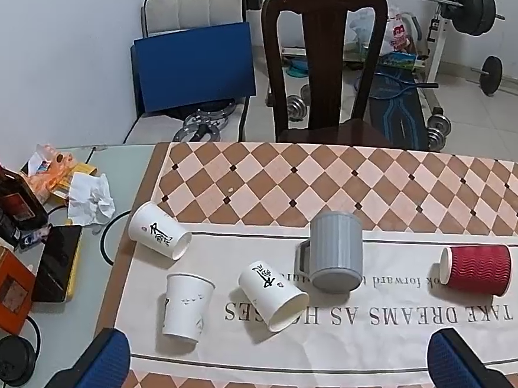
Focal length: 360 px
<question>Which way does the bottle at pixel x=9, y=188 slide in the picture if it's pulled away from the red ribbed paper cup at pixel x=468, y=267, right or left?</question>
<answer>left</answer>
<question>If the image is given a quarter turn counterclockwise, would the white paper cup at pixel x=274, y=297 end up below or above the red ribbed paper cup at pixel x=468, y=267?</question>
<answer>below</answer>
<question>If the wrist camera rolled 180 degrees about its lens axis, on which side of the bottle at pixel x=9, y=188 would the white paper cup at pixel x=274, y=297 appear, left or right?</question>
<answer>left</answer>
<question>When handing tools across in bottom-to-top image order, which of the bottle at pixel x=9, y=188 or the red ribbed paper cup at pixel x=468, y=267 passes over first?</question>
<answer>the red ribbed paper cup</answer>
